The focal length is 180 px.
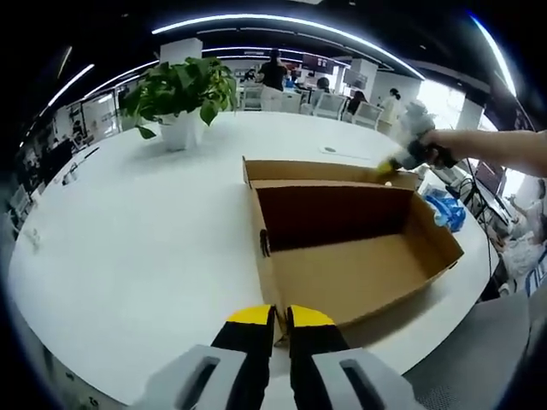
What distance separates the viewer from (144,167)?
0.379 metres

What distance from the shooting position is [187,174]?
14.36 inches

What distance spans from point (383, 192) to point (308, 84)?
327.9 centimetres

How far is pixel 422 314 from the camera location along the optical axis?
0.621ft

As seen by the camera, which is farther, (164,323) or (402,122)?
(402,122)

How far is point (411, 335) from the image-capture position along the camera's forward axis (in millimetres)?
168

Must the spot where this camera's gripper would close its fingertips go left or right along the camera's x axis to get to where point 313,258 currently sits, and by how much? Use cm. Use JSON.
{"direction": "right", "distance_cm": 4.6}

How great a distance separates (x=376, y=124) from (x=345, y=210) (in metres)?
3.235

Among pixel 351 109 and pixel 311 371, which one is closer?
pixel 311 371

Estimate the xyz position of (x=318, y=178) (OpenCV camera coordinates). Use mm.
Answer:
(78, -97, 375)

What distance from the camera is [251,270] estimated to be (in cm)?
22.6

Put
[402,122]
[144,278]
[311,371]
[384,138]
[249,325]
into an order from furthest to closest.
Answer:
[384,138]
[402,122]
[144,278]
[249,325]
[311,371]

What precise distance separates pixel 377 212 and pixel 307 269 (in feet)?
0.513

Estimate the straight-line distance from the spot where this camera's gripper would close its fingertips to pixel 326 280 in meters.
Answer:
0.118

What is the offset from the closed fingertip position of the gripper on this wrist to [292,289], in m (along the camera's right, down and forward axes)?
(0.016, 0.031, 0.085)

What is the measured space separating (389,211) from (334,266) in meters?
0.148

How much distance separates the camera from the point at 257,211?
6.49 inches

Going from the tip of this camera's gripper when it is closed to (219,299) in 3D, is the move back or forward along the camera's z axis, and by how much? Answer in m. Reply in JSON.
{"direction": "forward", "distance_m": 0.068}

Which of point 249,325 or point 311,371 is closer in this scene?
point 311,371

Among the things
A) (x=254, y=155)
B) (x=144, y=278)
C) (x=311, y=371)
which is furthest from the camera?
(x=254, y=155)

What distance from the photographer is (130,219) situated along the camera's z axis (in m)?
0.251

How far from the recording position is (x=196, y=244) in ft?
0.791

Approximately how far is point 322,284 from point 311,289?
1.6cm

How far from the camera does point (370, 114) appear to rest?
236.4 centimetres

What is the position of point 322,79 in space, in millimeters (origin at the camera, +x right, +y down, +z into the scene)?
(617, -2179, 2051)

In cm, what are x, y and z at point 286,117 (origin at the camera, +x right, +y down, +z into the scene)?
(2.5, -56.0, 83.9)

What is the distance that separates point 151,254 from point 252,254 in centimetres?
15.6
